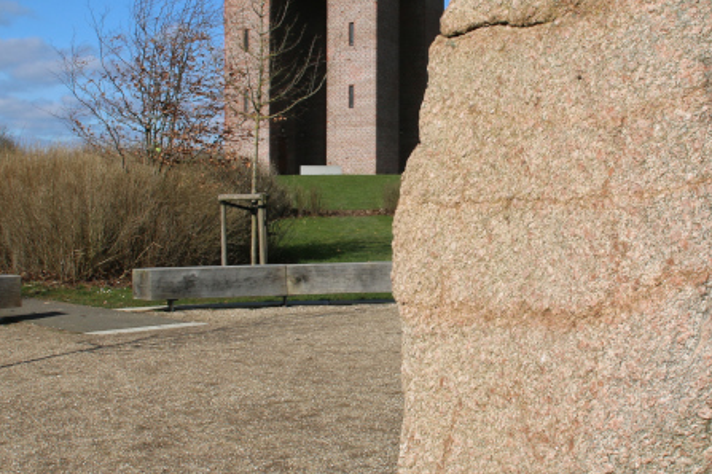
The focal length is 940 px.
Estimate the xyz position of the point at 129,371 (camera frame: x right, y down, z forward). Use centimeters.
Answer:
(-167, 100, 716)

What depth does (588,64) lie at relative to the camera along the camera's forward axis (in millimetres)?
2634

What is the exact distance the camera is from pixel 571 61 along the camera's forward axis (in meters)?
2.69

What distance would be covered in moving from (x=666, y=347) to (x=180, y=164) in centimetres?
1388

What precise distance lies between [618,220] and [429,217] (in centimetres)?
74

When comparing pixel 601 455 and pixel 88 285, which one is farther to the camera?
pixel 88 285

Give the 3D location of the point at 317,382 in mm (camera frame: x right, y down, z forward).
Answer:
(-265, 1038, 6769)

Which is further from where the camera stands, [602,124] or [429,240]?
[429,240]

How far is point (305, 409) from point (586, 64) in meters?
3.79

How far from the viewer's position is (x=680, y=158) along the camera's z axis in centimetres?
241

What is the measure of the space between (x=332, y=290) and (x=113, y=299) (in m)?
2.80

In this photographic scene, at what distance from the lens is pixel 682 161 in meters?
2.41

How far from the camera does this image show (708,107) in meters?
2.40

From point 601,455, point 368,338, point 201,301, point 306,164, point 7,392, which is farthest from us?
point 306,164

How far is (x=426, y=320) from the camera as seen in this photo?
9.90ft

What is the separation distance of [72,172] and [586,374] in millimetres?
11590

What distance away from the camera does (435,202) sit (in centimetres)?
307

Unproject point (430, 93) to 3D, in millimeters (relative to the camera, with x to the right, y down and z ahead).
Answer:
(257, -491, 3201)

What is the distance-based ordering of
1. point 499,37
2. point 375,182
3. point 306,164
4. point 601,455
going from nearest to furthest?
point 601,455 < point 499,37 < point 375,182 < point 306,164

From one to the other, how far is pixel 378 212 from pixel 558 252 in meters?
22.1

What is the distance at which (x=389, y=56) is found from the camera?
3778 centimetres

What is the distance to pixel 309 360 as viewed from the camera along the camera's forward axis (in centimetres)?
766
